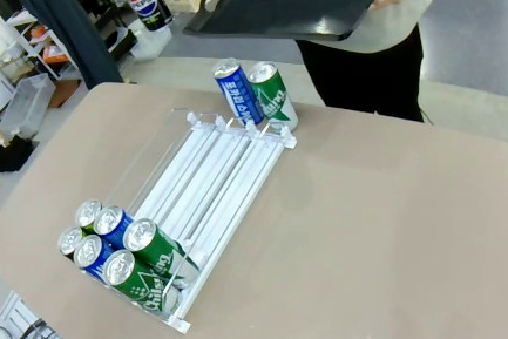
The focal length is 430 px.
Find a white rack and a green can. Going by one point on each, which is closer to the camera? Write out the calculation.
White rack: pixel (204, 184), depth ~ 76.3 cm
Green can: pixel (266, 81), depth ~ 66.6 cm
Depths: 66.6 < 76.3
Closer: green can
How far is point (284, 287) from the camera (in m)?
0.60
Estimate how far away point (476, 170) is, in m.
0.58
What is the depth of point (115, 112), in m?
1.03
